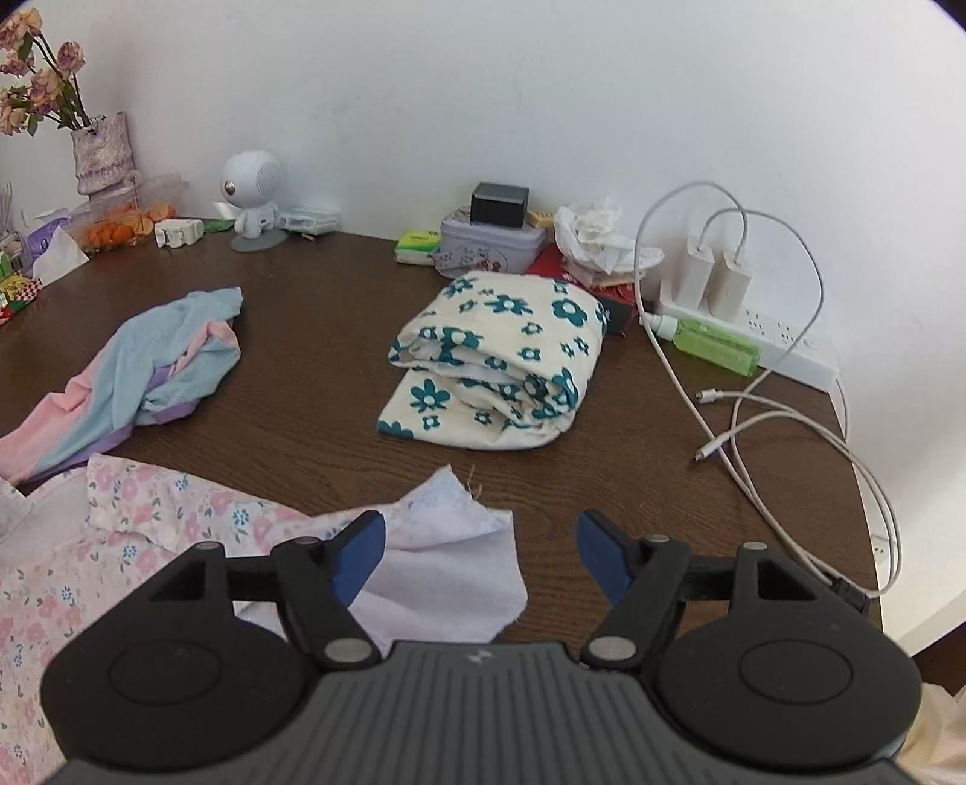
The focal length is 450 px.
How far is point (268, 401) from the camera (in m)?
0.315
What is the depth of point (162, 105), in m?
0.512
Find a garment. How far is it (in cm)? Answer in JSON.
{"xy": [169, 355], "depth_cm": 30.2}
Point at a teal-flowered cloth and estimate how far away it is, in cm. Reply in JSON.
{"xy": [501, 355], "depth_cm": 28.4}
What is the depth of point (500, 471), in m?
0.285
